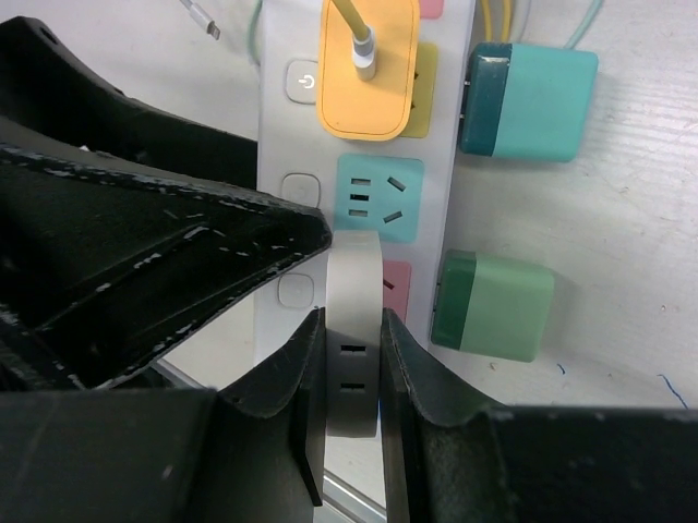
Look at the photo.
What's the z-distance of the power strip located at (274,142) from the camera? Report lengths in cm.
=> 16.9cm
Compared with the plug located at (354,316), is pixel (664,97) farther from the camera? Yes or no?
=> yes
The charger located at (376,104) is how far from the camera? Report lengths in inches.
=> 5.9in
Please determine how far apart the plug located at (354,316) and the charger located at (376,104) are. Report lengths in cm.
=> 7.8cm
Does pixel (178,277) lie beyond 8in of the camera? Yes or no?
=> no
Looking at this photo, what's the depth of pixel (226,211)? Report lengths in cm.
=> 11.8cm
